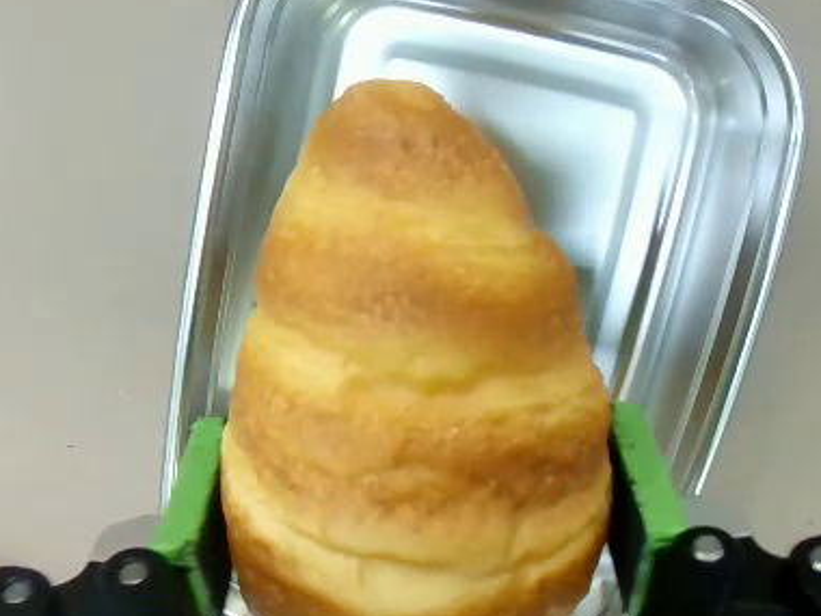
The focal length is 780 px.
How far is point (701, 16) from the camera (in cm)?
15.7
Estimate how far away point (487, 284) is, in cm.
10.2
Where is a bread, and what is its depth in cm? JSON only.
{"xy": [420, 396], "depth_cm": 10.0}
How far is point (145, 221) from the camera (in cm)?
23.4
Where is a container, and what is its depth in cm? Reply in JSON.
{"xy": [722, 238], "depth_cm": 17.8}
